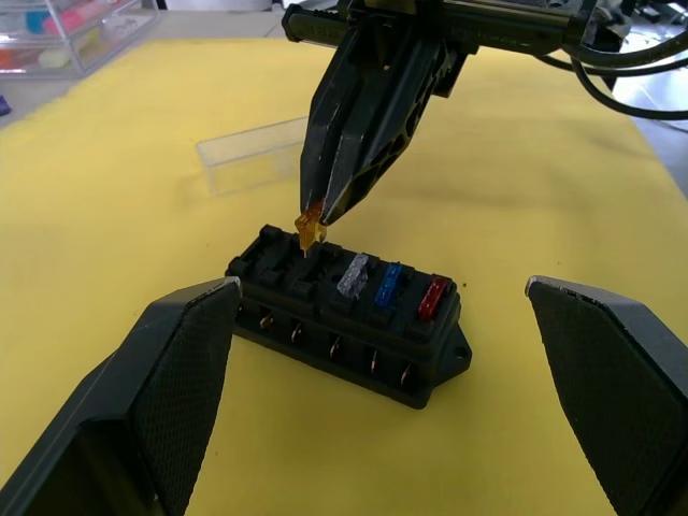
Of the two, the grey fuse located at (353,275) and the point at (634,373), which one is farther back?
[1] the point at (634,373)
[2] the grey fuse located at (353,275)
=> 2
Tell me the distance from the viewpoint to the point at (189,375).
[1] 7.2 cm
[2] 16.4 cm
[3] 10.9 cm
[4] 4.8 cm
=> 1
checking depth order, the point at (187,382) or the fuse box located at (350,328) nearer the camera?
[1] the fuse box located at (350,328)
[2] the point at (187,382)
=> 2
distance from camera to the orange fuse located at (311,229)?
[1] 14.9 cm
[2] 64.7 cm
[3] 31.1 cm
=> 1
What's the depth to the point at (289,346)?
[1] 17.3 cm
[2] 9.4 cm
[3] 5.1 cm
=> 1
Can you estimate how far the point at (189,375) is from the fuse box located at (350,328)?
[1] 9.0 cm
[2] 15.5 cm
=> 1
